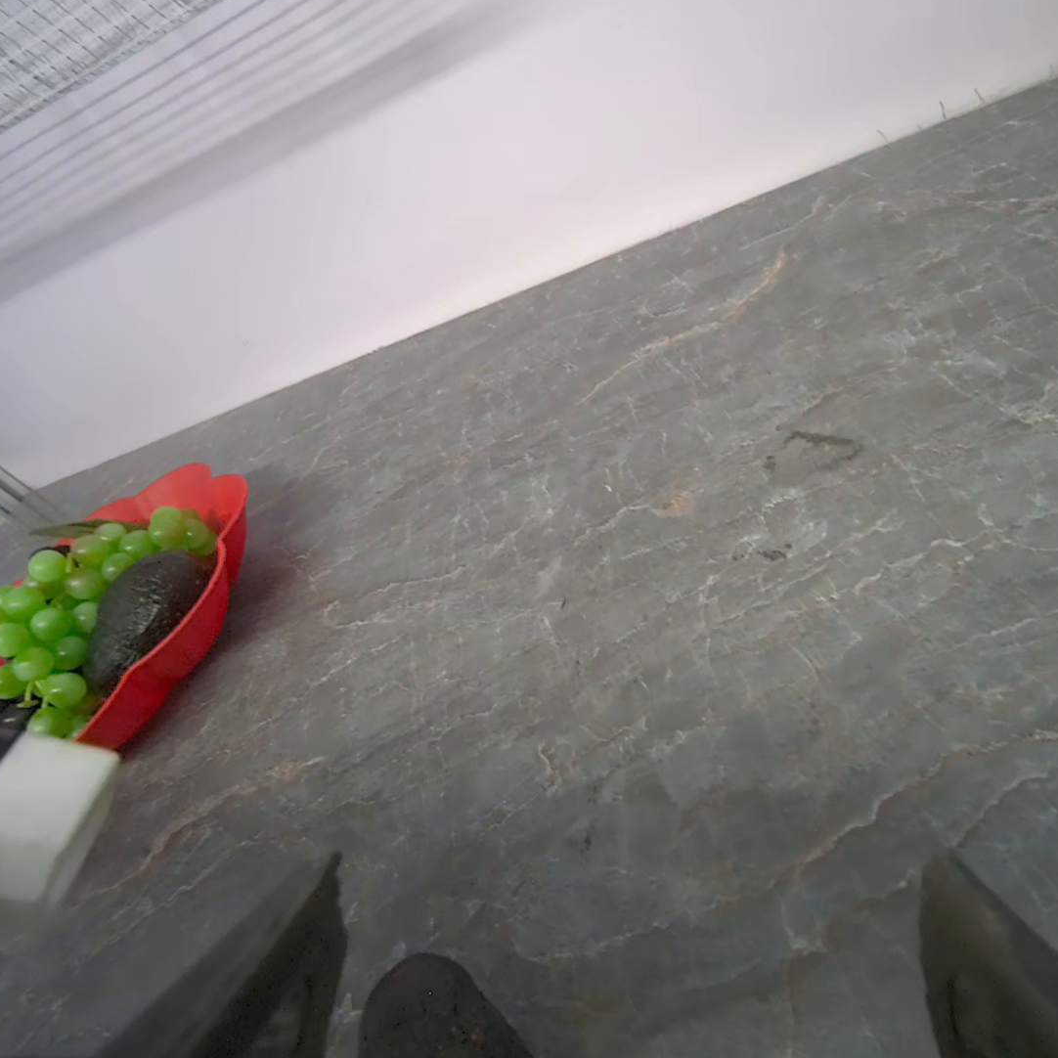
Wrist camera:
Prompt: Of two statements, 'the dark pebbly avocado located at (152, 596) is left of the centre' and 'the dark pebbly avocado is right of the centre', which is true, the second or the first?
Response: The first.

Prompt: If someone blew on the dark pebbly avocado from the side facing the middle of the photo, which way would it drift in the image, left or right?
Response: Left.

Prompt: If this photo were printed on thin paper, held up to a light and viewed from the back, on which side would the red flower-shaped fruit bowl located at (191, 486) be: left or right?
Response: Right.

